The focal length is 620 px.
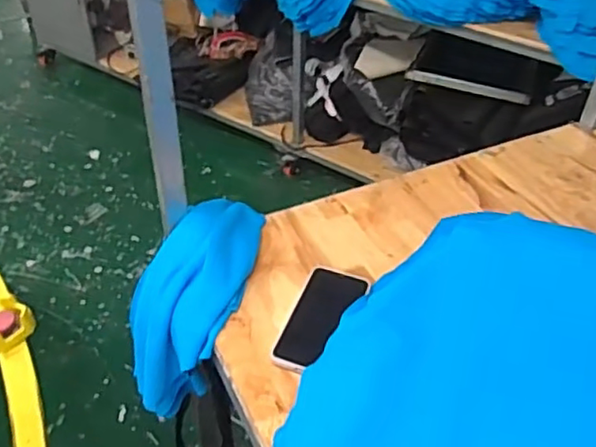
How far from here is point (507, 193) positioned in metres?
0.949

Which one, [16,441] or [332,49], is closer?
[16,441]

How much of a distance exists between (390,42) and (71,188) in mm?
1249

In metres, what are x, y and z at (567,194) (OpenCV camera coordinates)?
(0.416, -0.045, 0.955)

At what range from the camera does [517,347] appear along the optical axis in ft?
2.142

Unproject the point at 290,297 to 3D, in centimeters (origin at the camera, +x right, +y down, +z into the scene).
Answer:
(-0.9, 9.4, 79.6)

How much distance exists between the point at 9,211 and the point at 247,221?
1.563 metres

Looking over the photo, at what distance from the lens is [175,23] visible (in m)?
2.649

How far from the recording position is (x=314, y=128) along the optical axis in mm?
2220

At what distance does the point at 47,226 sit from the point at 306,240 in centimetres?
148.8

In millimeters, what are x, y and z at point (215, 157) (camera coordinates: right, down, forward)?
(-325, -260, 2443)

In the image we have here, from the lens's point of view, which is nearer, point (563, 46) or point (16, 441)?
point (16, 441)

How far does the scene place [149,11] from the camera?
2.035 ft

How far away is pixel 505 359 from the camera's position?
636 millimetres

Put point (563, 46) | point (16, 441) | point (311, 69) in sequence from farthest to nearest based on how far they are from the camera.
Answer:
point (311, 69) → point (563, 46) → point (16, 441)

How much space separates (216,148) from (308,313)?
1.754 metres

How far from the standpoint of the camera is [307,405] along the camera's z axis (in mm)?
615

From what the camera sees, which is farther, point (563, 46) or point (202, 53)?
point (202, 53)

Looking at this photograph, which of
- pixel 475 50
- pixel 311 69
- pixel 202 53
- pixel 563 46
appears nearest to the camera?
pixel 563 46

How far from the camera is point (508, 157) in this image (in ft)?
3.358

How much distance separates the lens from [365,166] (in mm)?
2209

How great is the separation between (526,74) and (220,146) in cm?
114.5

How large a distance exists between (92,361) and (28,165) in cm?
99.0
